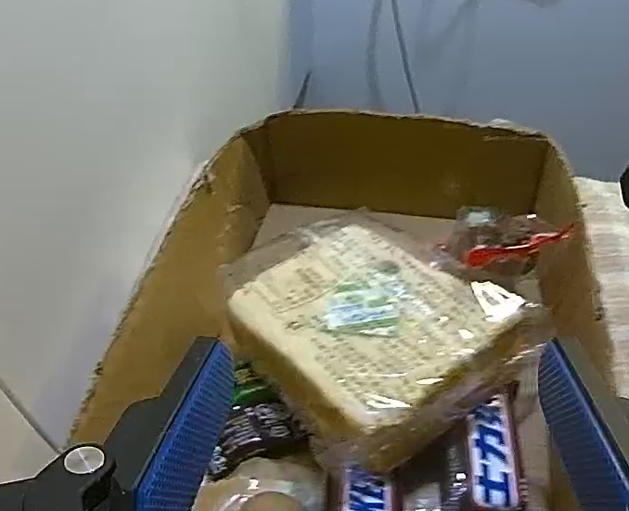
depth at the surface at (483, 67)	0.706 m
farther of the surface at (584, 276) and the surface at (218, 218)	the surface at (218, 218)
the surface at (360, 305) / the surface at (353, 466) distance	0.063 m
